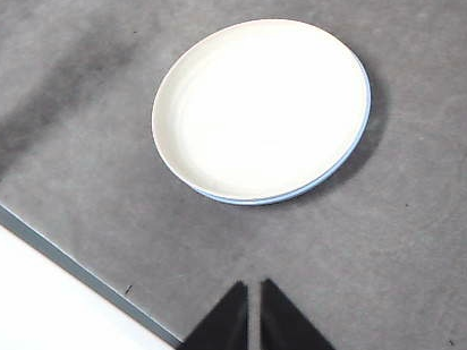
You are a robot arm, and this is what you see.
the white plate z distance from camera = 20 in
estimated width of the white plate = 8 in
